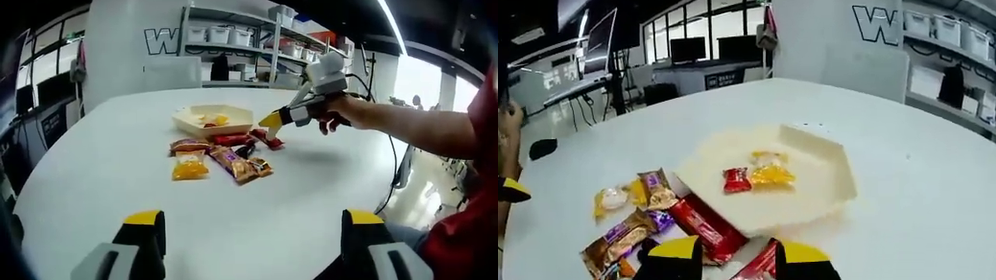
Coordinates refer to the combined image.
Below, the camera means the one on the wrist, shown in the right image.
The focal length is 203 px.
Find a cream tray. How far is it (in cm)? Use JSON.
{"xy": [824, 173], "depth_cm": 24.9}
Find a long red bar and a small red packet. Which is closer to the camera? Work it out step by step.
Long red bar: pixel (705, 225), depth ~ 17.2 cm
Small red packet: pixel (738, 179), depth ~ 23.0 cm
Compare the depths: 17.2 < 23.0
Answer: long red bar
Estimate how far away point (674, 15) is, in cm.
406.8
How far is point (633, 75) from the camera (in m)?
3.978
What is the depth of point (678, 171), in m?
0.220
